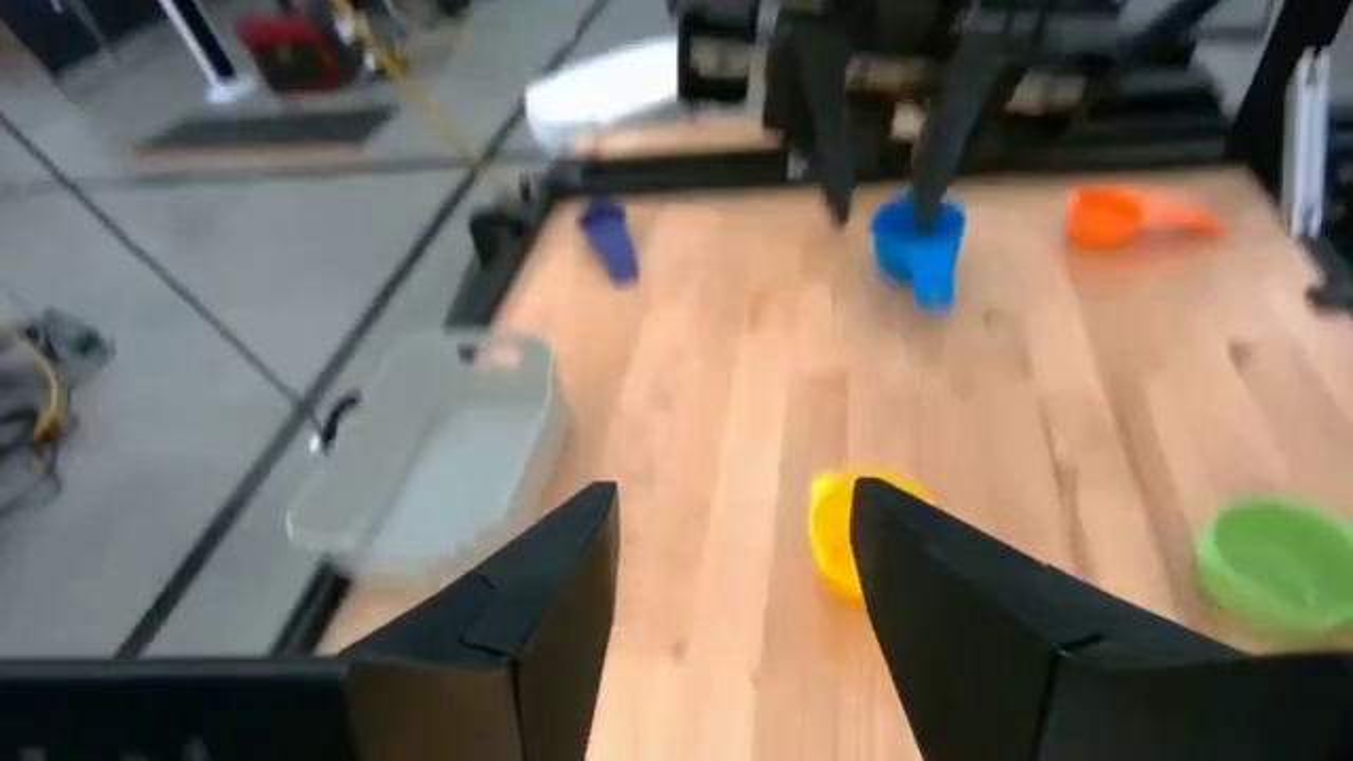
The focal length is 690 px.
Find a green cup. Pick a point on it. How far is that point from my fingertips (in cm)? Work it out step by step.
Where the fingertips would meet: pixel (745, 507), depth: about 11.0 cm
Green cup: pixel (1275, 548), depth: about 39.4 cm
Forward = object depth - fingertip depth = 39.4 - 11.0 = 28.4 cm
Right of the fingertips: about 33.5 cm
Down from the fingertips: about 7.5 cm
Total distance = sqrt(forward^2 + right^2 + down^2) = sqrt(28.4^2 + 33.5^2 + 7.5^2) = 44.6 cm
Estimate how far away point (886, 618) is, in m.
0.09
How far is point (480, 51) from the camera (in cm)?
356.2
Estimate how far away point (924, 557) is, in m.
0.08
